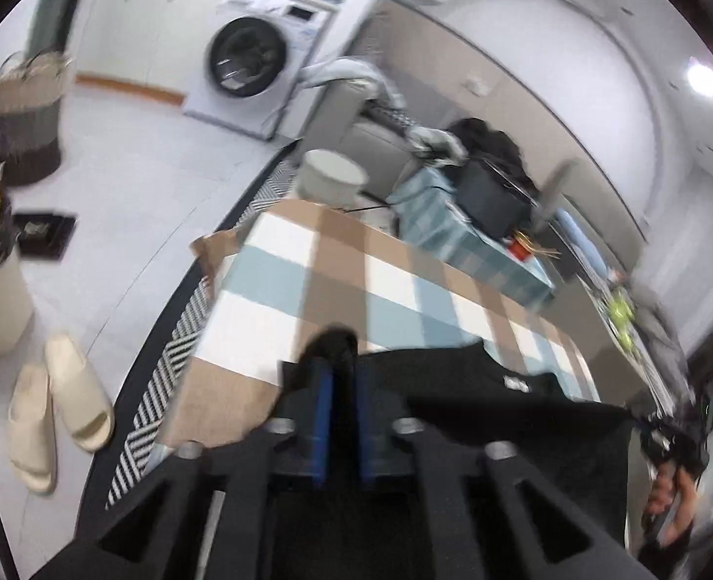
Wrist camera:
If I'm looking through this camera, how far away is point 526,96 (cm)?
183.2 cm
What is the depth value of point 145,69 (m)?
1.417 m
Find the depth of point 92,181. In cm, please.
91.0 cm
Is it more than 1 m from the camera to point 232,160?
Yes
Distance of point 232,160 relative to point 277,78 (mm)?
606 mm
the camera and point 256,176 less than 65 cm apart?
No
